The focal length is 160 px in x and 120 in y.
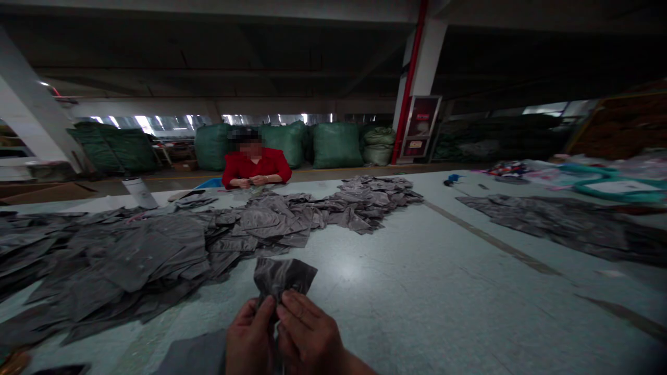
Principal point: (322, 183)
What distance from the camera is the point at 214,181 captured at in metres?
1.955

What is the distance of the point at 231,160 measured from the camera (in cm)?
113.2

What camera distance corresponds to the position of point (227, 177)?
42.78 inches

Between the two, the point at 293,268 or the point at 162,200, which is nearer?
the point at 293,268

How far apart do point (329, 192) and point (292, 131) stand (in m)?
4.027

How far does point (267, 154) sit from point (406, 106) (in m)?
4.744

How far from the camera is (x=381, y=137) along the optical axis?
4.840 meters

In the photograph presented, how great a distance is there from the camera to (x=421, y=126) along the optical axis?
4.849 meters

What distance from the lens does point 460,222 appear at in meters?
0.666

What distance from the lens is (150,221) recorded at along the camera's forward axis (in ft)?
1.586

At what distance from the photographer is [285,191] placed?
41.34 inches

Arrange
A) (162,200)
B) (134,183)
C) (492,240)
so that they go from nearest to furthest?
(492,240) < (134,183) < (162,200)

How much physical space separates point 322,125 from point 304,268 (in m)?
5.146

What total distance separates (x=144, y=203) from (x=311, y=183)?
975 millimetres

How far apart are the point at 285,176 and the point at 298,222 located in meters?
0.650

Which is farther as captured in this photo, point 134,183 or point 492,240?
point 134,183

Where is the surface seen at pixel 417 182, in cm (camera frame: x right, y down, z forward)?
(70.8, -0.5, 118.7)

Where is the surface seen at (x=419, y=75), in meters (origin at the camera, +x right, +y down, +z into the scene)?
(2.281, -3.344, 3.733)

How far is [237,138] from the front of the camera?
3.630 feet

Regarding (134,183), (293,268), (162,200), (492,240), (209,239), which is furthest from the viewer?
(162,200)

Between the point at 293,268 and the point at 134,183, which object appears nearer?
the point at 293,268

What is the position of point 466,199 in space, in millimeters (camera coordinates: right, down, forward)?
(818, 123, 901)

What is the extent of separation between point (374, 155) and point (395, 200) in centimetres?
475.9
